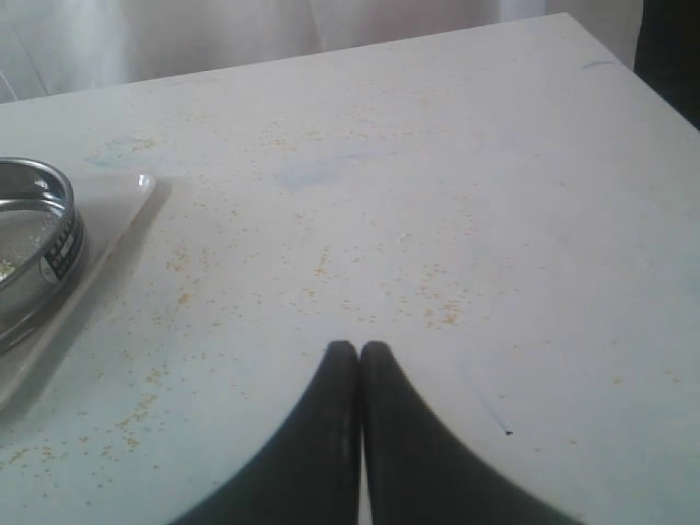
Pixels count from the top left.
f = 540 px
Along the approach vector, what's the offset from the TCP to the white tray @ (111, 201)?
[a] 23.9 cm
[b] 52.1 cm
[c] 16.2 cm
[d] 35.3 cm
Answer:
[d]
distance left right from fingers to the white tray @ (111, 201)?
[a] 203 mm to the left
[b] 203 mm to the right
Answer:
[a]
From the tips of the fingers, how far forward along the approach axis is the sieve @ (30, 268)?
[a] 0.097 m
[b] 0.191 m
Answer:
[b]
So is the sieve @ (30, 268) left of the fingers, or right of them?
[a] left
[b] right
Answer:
[a]
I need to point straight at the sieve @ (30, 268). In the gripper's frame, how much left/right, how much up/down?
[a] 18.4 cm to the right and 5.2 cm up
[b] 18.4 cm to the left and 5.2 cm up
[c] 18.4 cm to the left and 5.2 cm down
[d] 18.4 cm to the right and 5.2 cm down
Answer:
[c]
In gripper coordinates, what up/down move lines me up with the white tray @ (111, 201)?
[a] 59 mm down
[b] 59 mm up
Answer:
[a]
